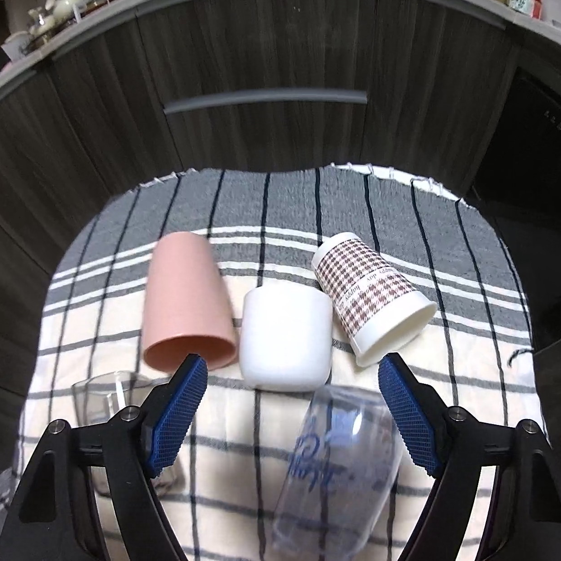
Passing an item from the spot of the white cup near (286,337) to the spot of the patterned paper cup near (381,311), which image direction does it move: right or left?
right
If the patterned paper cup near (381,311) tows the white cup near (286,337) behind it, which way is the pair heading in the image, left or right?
right
